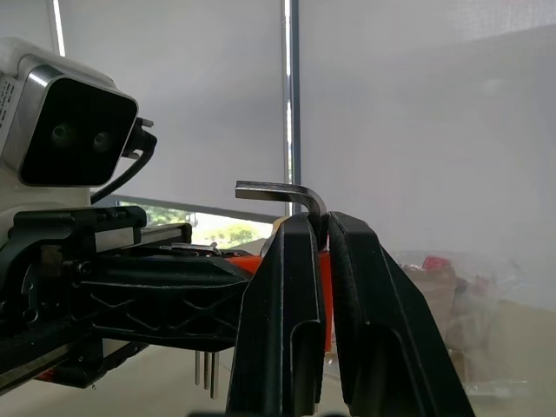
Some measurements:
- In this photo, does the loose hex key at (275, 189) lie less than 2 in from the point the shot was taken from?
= no
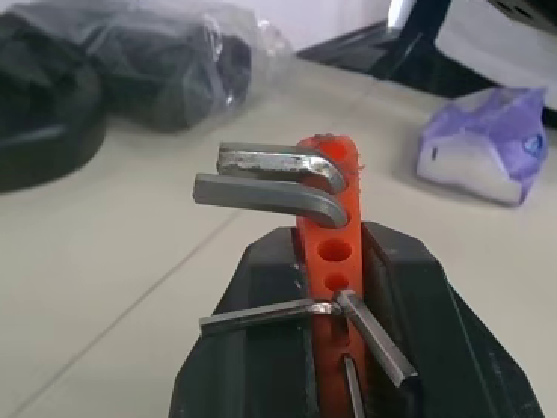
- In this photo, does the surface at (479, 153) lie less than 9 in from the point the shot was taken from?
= no
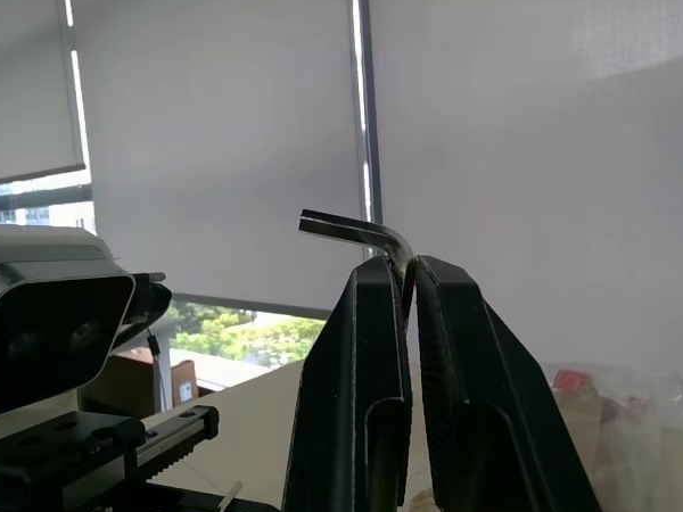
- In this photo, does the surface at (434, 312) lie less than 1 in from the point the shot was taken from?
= no
